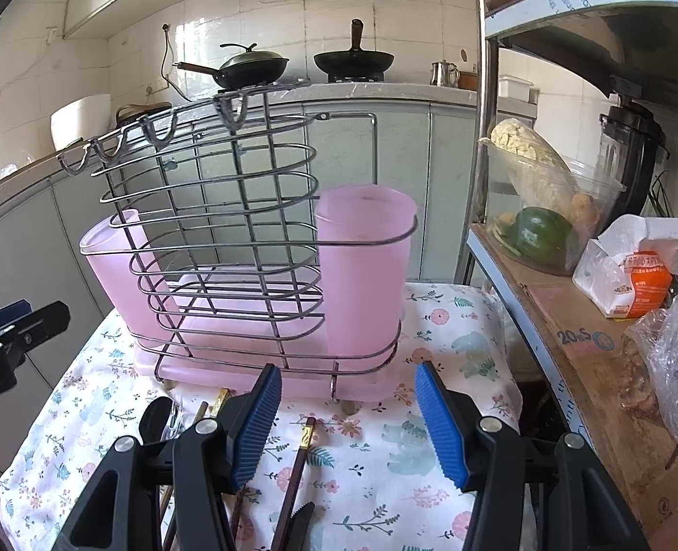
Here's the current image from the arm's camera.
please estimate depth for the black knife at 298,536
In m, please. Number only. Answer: 0.140
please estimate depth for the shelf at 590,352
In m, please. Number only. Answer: 0.215
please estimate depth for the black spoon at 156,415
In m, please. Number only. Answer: 0.211
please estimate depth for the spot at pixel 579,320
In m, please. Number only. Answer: 0.258
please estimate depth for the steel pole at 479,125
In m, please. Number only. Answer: 0.419
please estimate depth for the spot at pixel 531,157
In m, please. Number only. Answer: 0.353
